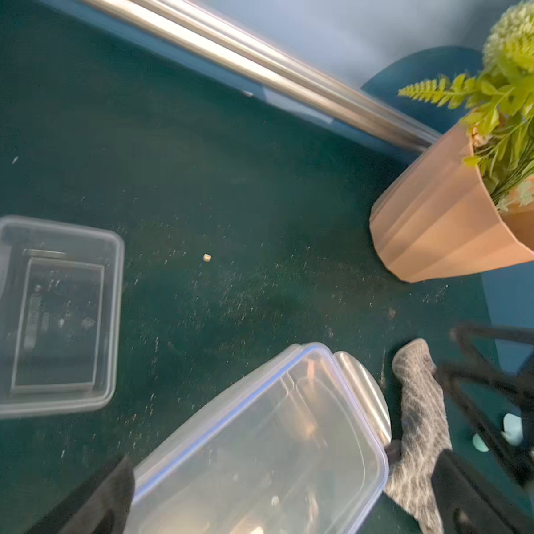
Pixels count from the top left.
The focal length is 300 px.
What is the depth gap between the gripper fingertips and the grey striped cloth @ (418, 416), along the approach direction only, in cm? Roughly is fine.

21 centimeters

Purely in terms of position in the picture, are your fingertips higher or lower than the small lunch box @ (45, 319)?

lower

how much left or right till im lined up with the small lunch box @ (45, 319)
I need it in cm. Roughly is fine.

left: 20 centimeters

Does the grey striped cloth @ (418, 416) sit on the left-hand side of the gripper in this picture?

no

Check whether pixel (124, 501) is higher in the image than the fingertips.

no

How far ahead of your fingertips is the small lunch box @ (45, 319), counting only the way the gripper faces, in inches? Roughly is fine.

6 inches

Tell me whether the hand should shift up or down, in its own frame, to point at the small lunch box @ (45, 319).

down

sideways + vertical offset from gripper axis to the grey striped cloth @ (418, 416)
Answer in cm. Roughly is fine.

right: 17 centimeters; down: 22 centimeters

